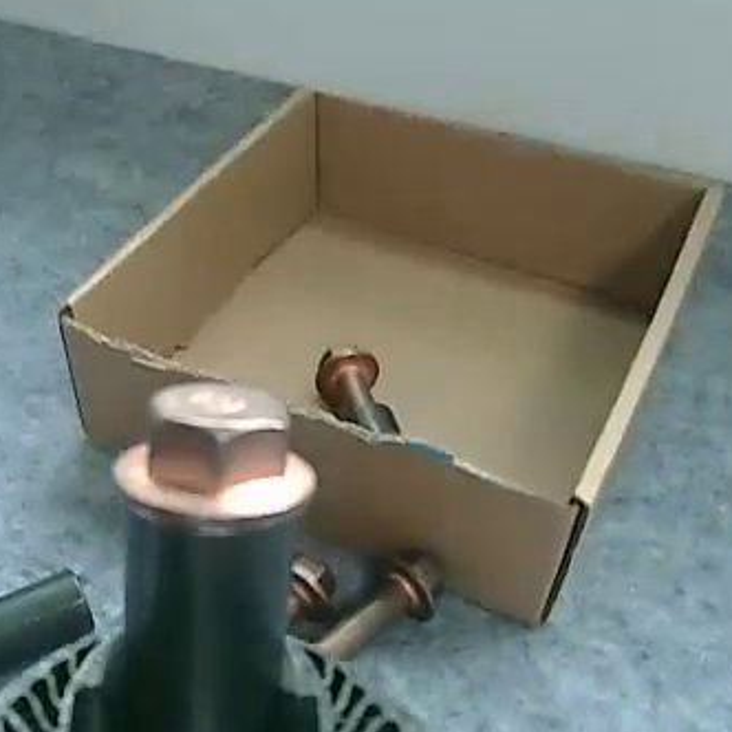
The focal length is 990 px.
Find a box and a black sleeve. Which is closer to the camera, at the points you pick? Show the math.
Box: at (455, 521), depth ≈ 25.2 cm
Black sleeve: at (197, 631), depth ≈ 10.3 cm
Compare the depths: 10.3 < 25.2
Closer: black sleeve
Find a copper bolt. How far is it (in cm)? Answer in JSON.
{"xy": [214, 459], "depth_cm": 9.6}
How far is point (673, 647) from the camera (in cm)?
26.2
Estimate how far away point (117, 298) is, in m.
0.297
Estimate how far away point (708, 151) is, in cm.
41.5
